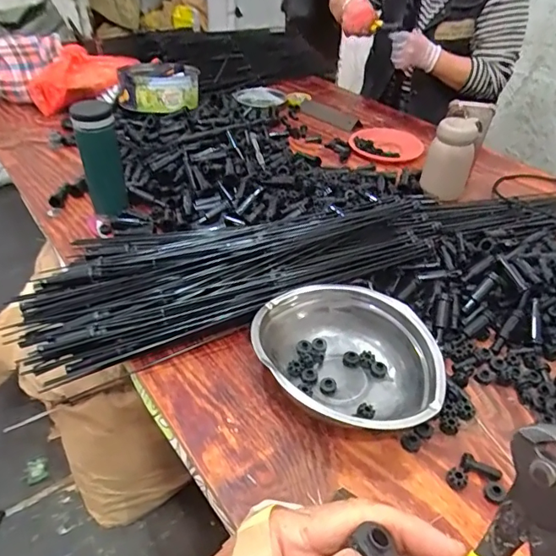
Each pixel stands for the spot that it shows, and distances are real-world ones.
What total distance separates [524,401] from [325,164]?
2.127 feet

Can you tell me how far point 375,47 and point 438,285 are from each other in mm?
1143

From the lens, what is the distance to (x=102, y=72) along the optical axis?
122.1 cm

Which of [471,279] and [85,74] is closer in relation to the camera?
[471,279]

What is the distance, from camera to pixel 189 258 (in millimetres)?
653

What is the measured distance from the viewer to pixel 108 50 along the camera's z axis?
143.3cm

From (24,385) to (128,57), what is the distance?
97.7 centimetres

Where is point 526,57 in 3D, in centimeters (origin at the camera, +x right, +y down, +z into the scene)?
(99.7, -88.5, 191.9)

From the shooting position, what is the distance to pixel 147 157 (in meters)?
0.967

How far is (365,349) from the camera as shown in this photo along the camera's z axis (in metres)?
0.597

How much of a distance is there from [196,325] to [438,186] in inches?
22.61

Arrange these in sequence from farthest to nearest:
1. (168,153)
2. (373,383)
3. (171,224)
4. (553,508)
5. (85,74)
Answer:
(85,74) > (168,153) > (171,224) > (373,383) > (553,508)

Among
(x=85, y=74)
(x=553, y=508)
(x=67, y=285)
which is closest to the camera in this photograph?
(x=553, y=508)

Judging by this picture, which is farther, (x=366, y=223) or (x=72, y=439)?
(x=72, y=439)

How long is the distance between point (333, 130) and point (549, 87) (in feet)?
4.026

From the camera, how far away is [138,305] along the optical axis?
604 mm

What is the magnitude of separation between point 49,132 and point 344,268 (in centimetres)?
86.6

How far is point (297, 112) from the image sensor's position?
4.253ft

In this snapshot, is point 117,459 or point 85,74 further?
point 85,74

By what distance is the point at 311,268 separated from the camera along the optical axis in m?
0.649

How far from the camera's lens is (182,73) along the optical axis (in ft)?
4.013

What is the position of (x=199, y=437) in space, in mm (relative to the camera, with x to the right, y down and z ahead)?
(-82, 167, 502)

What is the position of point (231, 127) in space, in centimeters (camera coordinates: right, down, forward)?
(-10.0, -32.3, 102.6)
